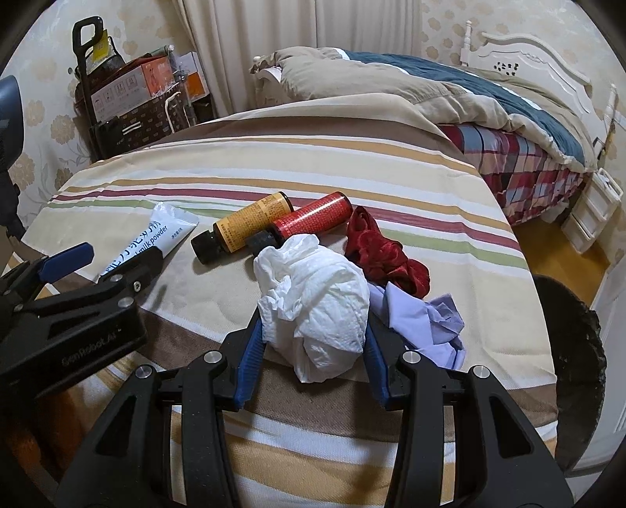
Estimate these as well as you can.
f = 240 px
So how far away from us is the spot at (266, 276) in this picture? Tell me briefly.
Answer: Maybe 107 mm.
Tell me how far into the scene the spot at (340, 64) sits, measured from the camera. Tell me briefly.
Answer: About 455 mm.
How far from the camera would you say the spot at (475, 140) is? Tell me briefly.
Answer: Roughly 376 mm.
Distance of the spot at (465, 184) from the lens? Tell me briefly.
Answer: The spot at (465, 184) sits about 203 mm away.
